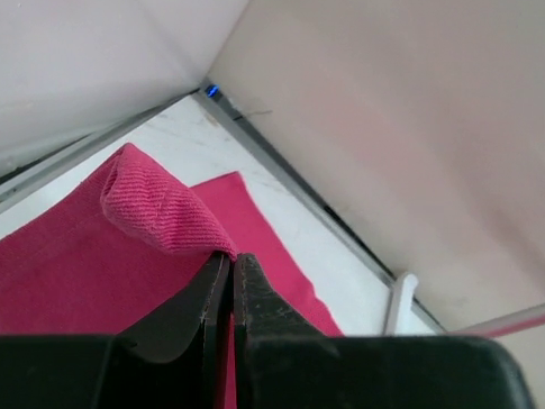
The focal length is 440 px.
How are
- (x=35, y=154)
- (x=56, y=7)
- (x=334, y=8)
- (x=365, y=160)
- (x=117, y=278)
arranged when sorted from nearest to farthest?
(x=117, y=278)
(x=56, y=7)
(x=35, y=154)
(x=334, y=8)
(x=365, y=160)

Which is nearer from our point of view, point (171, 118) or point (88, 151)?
point (88, 151)

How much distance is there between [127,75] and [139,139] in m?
0.098

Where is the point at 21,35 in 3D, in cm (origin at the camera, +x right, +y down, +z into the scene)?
(-20.8, -14.0, 35.3)

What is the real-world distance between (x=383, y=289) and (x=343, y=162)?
23.6 centimetres

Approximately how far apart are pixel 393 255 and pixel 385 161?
0.628 ft

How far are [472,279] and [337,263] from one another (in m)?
0.241

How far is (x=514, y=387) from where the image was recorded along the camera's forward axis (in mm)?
33

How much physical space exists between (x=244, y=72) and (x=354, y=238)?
359 mm

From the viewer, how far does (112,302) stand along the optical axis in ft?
0.549

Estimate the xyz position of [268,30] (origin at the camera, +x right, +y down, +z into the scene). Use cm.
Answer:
(-0.8, -27.2, 69.2)

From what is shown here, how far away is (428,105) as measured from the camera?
2.143ft

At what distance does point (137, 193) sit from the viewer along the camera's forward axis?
12.7 cm

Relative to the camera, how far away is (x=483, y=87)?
611 millimetres

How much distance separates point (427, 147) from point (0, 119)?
1.883ft

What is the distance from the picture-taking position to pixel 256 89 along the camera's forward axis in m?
0.757

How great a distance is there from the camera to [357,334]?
686mm

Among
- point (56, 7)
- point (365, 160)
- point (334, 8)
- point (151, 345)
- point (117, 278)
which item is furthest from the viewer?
point (365, 160)

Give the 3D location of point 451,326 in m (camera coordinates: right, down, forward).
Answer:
(0.338, 0.231, 0.844)

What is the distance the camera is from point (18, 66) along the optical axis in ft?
1.255

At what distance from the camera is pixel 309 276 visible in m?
0.689

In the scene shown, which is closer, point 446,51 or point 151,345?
point 151,345

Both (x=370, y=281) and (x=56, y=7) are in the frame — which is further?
(x=370, y=281)
